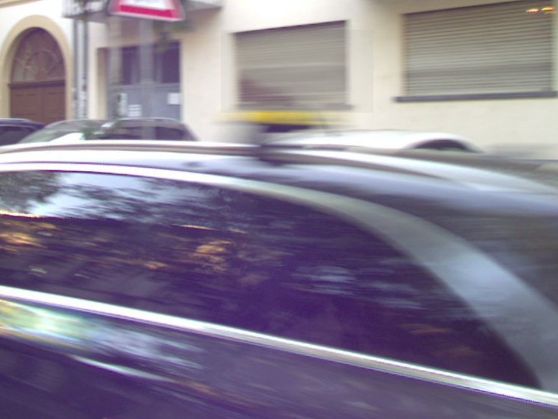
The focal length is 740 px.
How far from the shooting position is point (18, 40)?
16463 mm

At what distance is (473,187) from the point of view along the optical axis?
163 centimetres

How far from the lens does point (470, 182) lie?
1.67m

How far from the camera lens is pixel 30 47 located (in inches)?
692

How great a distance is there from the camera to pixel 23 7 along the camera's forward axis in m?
16.1

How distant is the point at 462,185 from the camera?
5.35 feet

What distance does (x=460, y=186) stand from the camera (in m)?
1.65

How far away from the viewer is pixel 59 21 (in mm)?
15529

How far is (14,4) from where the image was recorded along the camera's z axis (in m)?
16.3
